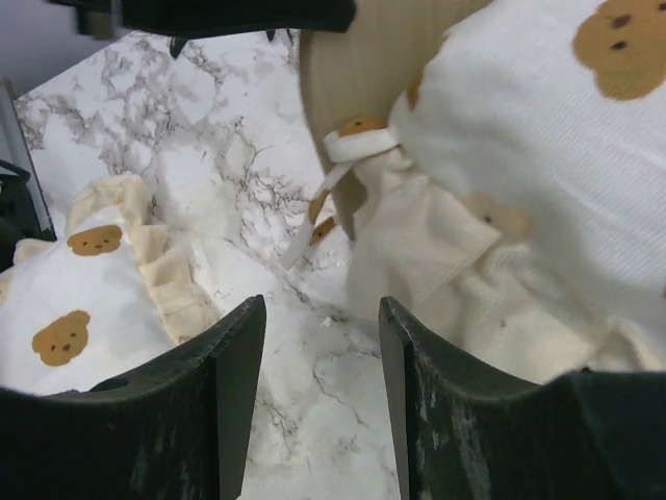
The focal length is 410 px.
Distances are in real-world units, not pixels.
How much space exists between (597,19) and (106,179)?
37.2 cm

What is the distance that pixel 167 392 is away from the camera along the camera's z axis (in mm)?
68

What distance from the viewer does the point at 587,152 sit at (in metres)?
0.121

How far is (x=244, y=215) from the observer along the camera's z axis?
1.207 feet

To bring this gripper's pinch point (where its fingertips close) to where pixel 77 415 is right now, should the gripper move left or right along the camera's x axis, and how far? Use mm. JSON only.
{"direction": "left", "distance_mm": 23}

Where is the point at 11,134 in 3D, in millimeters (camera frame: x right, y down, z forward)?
(-391, -142, 485)

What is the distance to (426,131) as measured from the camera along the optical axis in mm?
170

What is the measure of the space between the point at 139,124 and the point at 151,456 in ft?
1.519

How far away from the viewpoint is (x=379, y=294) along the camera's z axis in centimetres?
18.4

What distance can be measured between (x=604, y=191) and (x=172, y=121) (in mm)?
428

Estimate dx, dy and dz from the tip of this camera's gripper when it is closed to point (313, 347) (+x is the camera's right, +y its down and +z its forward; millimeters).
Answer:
(-11, 51, 155)

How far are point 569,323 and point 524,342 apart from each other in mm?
17

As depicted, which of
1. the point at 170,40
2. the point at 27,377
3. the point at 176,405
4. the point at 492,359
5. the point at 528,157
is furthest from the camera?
the point at 170,40

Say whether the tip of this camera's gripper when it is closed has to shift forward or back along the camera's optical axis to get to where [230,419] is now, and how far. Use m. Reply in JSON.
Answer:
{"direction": "back", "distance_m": 0.046}

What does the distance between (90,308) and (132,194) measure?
0.108 metres

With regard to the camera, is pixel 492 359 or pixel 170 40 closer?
pixel 492 359

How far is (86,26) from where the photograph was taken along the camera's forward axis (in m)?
0.109

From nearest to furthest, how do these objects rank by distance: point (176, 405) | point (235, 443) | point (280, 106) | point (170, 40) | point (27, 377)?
point (176, 405), point (235, 443), point (27, 377), point (280, 106), point (170, 40)

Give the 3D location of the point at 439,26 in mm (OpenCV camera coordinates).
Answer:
(49, -108, 193)

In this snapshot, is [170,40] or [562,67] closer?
[562,67]

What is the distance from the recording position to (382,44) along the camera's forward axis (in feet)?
0.618

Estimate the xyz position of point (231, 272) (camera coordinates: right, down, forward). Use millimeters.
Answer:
(-89, 16, 345)

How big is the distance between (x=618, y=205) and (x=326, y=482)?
0.237m

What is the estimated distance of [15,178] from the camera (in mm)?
428

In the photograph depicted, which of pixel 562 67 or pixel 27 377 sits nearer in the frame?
pixel 562 67

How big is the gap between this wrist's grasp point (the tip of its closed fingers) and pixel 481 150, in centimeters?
8.2

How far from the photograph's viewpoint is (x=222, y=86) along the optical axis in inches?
17.61
